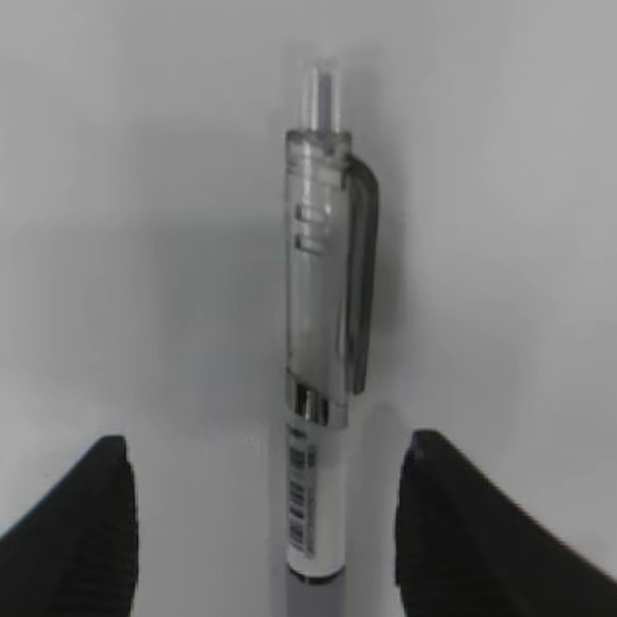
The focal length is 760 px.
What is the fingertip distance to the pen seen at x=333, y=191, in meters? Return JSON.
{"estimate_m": 0.046}
